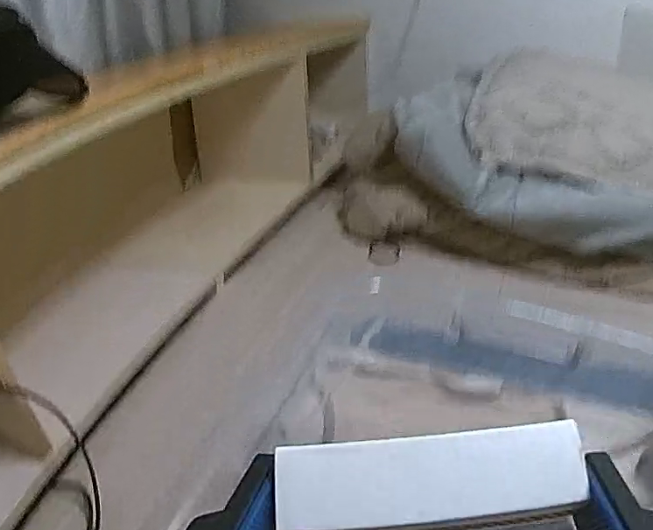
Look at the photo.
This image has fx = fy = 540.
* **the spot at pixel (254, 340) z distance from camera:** 65.0 cm
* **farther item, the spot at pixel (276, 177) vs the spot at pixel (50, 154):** The spot at pixel (276, 177)
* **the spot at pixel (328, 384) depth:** 53.2 cm
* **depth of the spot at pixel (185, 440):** 51.4 cm
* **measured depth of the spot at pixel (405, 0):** 110.2 cm
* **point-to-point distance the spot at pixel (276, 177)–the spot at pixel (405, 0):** 50.7 cm
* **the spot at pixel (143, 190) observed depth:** 94.3 cm
